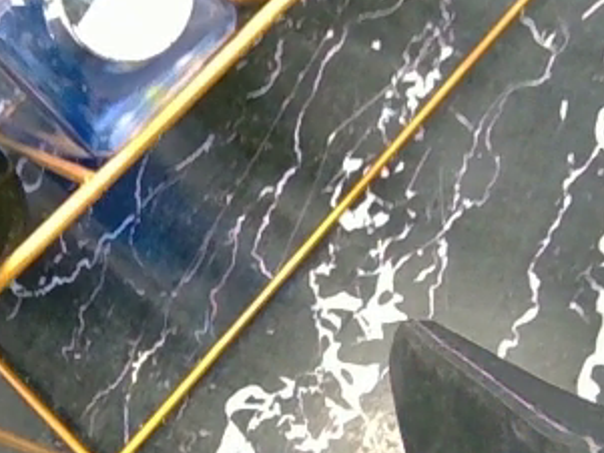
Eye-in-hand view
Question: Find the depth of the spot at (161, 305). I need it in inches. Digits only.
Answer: 17.6

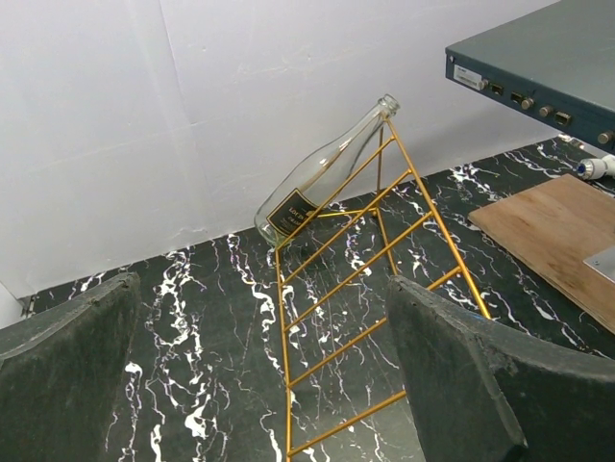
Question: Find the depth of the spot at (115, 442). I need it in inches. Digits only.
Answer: 19.9

